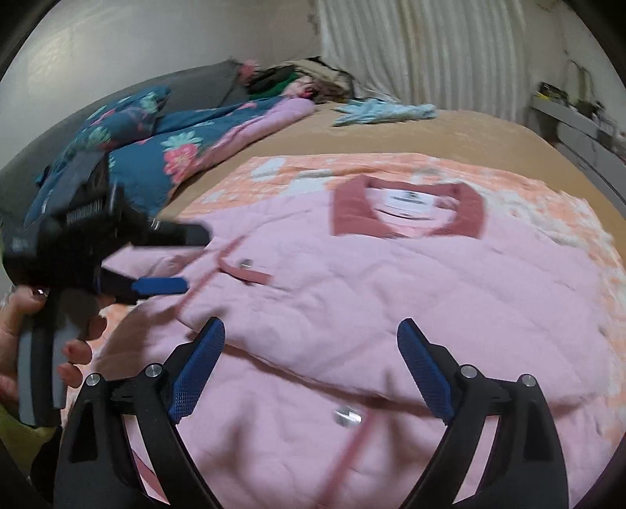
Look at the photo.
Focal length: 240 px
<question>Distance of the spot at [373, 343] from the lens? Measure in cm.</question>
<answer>Depth: 14.5 cm.</answer>
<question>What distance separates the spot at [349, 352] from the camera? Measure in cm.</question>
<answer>Depth: 14.5 cm.</answer>
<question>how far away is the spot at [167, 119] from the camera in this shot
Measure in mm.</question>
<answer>Maybe 745 mm.</answer>
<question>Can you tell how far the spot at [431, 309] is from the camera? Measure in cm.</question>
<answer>15.4 cm from the camera.</answer>
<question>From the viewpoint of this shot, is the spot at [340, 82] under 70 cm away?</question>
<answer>No.</answer>
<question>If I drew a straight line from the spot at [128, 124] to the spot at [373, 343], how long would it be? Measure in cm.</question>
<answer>The distance is about 93.6 cm.</answer>
